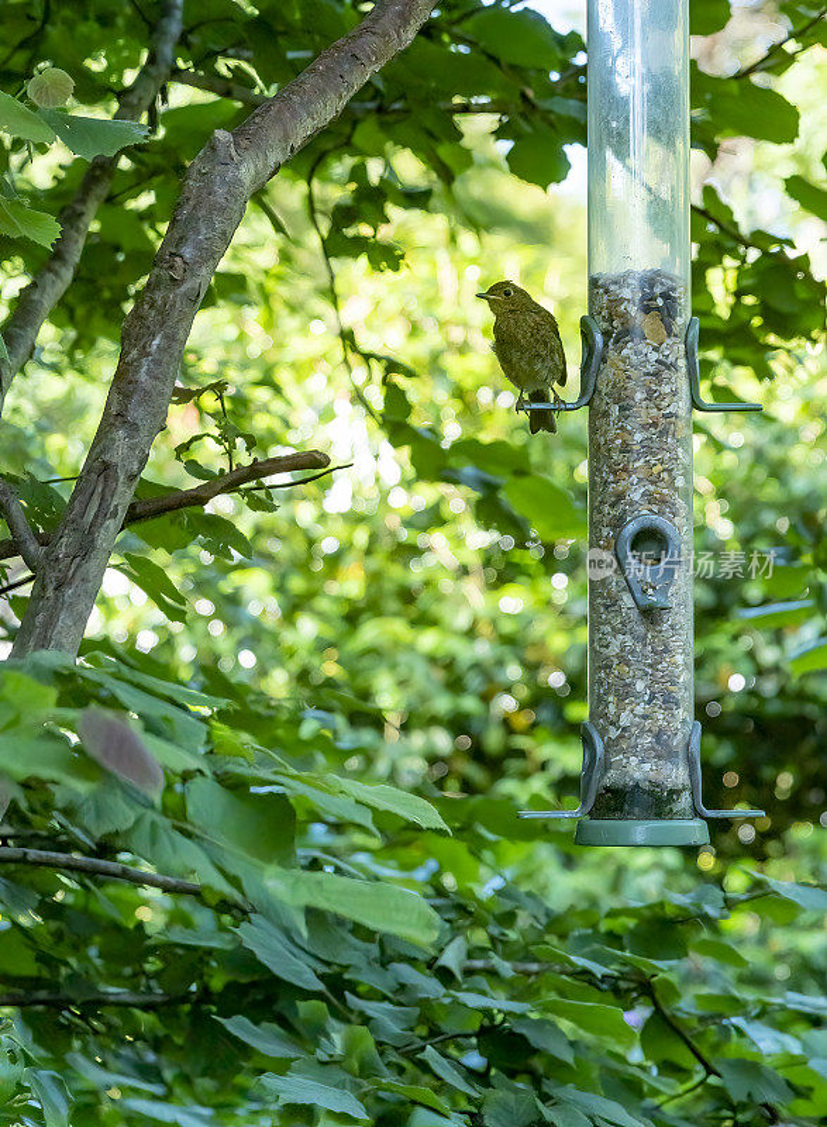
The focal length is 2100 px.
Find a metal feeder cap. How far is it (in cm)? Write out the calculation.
Position in the image: (641, 831)
Opposite edges: (576, 831), (707, 831)
Size in pixels = 707 - 576 = 131 px
True size ≈ 8.7 cm
Distance = focal length × true size / size in pixels = 2100 × 8.7 / 131 = 139.5 cm
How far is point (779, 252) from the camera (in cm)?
161.2
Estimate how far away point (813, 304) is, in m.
1.614
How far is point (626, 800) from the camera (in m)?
1.451
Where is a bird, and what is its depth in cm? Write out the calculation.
Position in the image: (527, 348)
Opposite edges: (505, 282), (554, 431)
Size in pixels = √((554 - 505)² + (431 - 282)²) = 157 px
True size ≈ 11.5 cm
Distance = focal length × true size / size in pixels = 2100 × 11.5 / 157 = 153.8 cm
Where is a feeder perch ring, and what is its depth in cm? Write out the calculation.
Position in the image: (654, 572)
Opposite edges: (645, 513), (653, 609)
Size in pixels = √((653 - 645)² + (609 - 513)²) = 96 px
True size ≈ 6.8 cm
Distance = focal length × true size / size in pixels = 2100 × 6.8 / 96 = 148.8 cm
